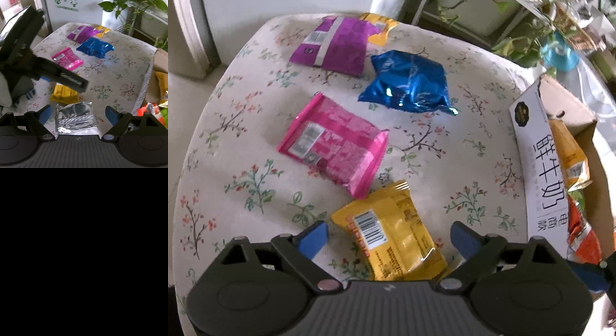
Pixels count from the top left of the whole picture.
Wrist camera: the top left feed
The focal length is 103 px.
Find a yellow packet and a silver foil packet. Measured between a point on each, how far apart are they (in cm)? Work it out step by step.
Yellow packet: pixel (65, 94), depth ≈ 23.6 cm
Silver foil packet: pixel (75, 117), depth ≈ 19.7 cm
Offset in the image plane ≈ 4.8 cm
Depth offset = 23.6 - 19.7 = 3.9 cm
Distance = √(offset in the image plane² + depth offset²) = √(4.8² + 3.9²) = 6.2 cm
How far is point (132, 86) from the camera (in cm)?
25.4
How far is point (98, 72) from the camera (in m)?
0.282
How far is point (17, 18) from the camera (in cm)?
8.7
